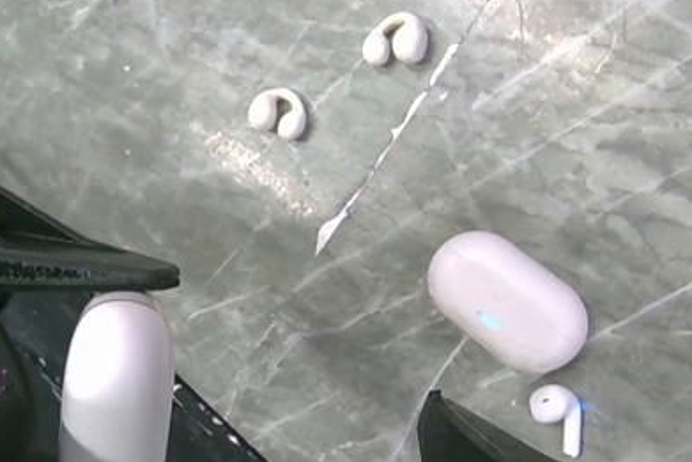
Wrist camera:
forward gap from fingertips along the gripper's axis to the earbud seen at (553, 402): 74 mm
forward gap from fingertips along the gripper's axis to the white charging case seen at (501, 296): 102 mm
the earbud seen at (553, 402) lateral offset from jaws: Right 129 mm
